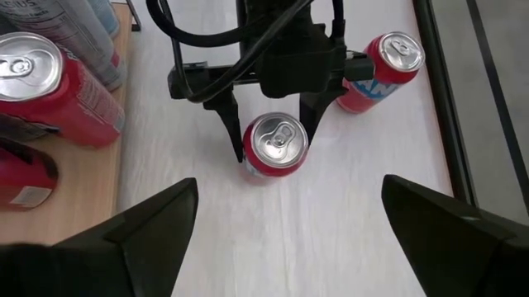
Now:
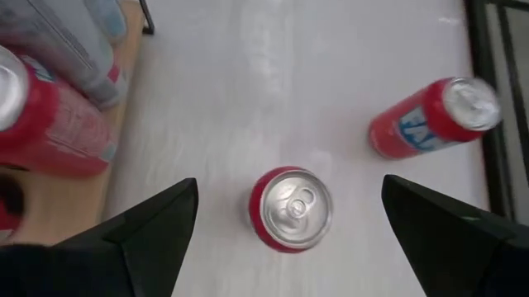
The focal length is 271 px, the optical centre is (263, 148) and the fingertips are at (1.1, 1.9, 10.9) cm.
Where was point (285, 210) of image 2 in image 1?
[271, 142]
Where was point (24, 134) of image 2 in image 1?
[63, 96]
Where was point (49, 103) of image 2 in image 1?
[77, 74]
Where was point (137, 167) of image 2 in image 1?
[142, 141]
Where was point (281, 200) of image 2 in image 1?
[267, 137]
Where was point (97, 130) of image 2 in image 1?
[109, 103]
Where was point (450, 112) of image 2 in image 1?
[386, 60]
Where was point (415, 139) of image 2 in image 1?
[366, 87]
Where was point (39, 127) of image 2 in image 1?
[72, 92]
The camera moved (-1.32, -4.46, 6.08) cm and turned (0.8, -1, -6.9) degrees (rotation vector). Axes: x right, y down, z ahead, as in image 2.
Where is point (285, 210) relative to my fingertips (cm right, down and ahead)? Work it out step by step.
Match in image 1: (271, 142)
Lens distortion: small
With the camera's turn undone = (271, 142) rotated by (-0.8, 1, 6.9) degrees = (276, 147)
Parallax in y = 147 - 210 = -63 px
Pixels from centre = 147 - 148 = -1 px
Depth = (focal length · move down - pixels from centre · move ahead) / parallax = (271 · (-4.46) - (-1) · 6.08) / (-63) = (-1208.66 - (-6.08)) / (-63) = -1202.58 / (-63) = 19.1 cm
Right of the camera = (x - centre x) · depth / focal length = (285 - 263) · 19.1 / 271 = 1.6 cm
Down from the camera = (y - centre y) · depth / focal length = (210 - 148) · 19.1 / 271 = 4.4 cm
From the fingertips = (right, down, depth) - fingertips = (1.6, 4.4, 19.1) - (1.1, 1.9, 10.9) = (0.5, 2.5, 8.2) cm
Is that point where the fingertips would close? no
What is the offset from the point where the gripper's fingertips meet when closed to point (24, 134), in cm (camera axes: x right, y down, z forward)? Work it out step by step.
Match in image 1: (63, 96)
Lens distortion: small
With the camera's turn undone = (63, 96) rotated by (-0.8, 1, 6.9) degrees = (78, 78)
Parallax in y = 78 - 134 = -56 px
Pixels from centre = 78 - 148 = -70 px
Depth = (focal length · move down - pixels from centre · move ahead) / parallax = (271 · (-4.46) - (-70) · 6.08) / (-56) = (-1208.66 - (-425.6)) / (-56) = -783.06 / (-56) = 14.0 cm
Right of the camera ≈ -12.5 cm
Down from the camera ≈ -0.8 cm
From the fingertips = (right, down, depth) - fingertips = (-12.5, -0.8, 14.0) - (1.1, 1.9, 10.9) = (-13.6, -2.7, 3.1) cm
Is that point where the fingertips would close? no
